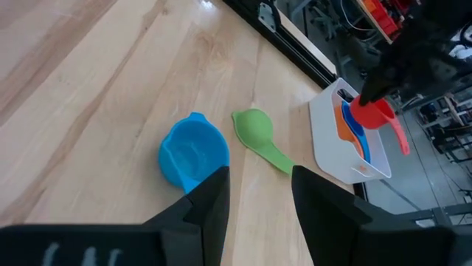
Where should a robot be, right or left of the white basket located at x=340, y=161, to pull it away from the side edge of the picture it's nearest?
Answer: left
Which side should I shove the white basket located at x=340, y=161 from, right or left, so it slides out of the frame across the closer side edge?
Answer: left
